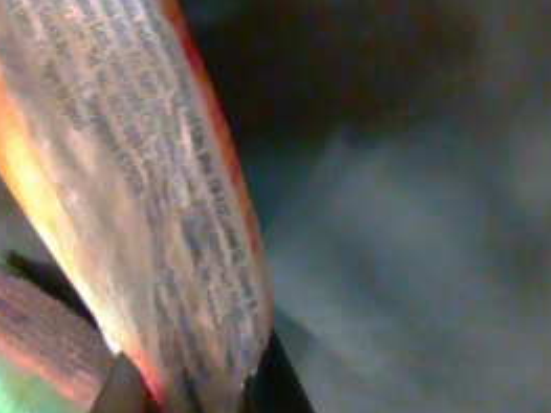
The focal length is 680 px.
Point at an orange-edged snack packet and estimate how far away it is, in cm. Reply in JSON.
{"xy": [51, 15], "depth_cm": 7.7}
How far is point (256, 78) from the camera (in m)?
0.117
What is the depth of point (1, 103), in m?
0.075
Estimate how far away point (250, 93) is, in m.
0.118
